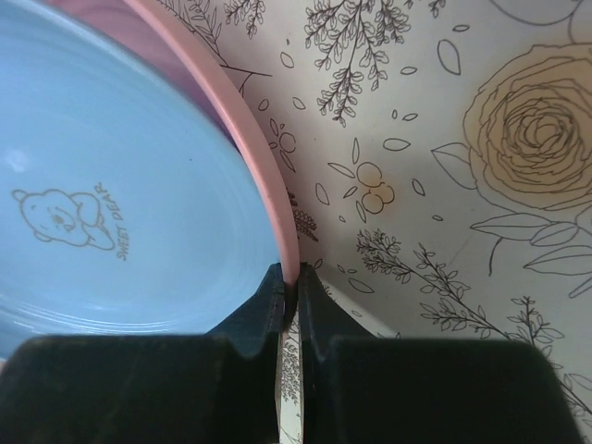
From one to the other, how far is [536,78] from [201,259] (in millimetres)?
144

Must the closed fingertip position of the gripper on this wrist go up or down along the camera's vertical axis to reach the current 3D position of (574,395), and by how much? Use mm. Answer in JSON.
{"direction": "down", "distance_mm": 29}

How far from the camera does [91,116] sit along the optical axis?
5.56 inches

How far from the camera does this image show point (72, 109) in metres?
0.142

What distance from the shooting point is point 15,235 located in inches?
7.89

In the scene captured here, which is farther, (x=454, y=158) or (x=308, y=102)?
(x=308, y=102)

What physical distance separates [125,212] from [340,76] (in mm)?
117

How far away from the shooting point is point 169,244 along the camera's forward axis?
0.574 ft

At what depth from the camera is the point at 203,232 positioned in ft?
0.532

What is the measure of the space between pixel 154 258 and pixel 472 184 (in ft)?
0.492

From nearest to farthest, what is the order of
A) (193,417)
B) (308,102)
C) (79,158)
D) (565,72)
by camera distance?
(193,417)
(565,72)
(308,102)
(79,158)

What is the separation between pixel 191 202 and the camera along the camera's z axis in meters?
0.153

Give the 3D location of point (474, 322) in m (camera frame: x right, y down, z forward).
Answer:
(0.057, 0.031, 0.115)

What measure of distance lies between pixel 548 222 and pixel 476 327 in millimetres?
41

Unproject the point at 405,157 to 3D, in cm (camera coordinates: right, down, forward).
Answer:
(3.3, -2.1, 11.1)

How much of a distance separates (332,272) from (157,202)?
82mm

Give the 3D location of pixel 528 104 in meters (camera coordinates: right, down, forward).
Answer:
(0.056, -0.029, 0.086)

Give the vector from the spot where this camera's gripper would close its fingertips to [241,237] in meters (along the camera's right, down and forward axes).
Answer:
(-0.021, -0.014, 0.003)

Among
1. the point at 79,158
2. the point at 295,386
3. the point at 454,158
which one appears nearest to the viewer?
the point at 454,158

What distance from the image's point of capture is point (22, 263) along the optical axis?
0.686 ft

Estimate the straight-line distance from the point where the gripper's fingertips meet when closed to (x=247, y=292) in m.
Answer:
0.031

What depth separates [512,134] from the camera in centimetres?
9.0

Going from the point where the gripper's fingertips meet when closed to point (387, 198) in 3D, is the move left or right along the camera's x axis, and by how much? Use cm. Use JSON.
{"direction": "right", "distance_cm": 3.1}

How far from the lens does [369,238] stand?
131 millimetres

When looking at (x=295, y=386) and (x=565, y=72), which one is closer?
(x=565, y=72)

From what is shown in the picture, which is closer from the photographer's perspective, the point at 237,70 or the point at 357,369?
the point at 357,369

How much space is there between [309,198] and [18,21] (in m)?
0.115
